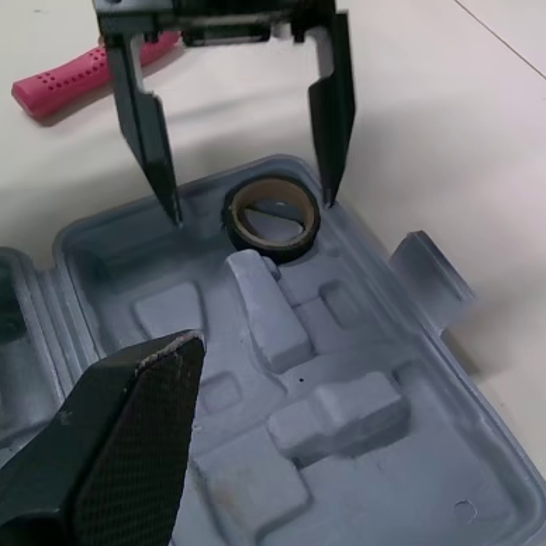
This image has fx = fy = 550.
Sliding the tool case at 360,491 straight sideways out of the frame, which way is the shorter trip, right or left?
right
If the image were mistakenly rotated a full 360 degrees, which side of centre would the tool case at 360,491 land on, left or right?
right
